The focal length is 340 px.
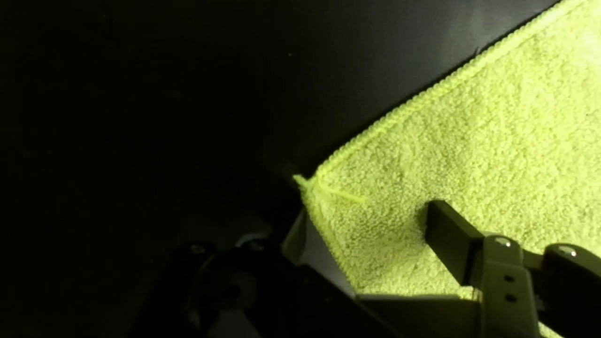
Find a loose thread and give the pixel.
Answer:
(347, 195)

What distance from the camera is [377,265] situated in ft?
0.554

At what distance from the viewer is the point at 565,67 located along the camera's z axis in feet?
0.500

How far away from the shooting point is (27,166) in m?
0.140

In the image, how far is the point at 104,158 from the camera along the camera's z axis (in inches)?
5.59

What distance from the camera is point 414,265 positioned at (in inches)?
6.75

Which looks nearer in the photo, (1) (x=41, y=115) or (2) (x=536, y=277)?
(2) (x=536, y=277)

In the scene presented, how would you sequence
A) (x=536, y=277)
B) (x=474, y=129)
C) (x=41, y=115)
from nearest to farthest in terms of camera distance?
(x=536, y=277)
(x=41, y=115)
(x=474, y=129)

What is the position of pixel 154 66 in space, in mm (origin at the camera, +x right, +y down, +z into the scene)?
(-57, -40, 134)

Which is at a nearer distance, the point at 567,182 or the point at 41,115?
the point at 41,115

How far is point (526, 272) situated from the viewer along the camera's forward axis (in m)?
0.098

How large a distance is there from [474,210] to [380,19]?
3.91 inches

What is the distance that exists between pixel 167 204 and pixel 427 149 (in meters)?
0.118

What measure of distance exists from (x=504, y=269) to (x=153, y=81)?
5.41 inches

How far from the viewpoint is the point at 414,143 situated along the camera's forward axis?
15.4cm

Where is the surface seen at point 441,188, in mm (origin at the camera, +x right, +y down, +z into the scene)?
(65, 8, 161)

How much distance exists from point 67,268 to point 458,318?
0.159 metres

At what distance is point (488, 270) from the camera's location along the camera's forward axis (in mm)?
97

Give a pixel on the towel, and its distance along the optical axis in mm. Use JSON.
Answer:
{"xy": [507, 141], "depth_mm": 159}
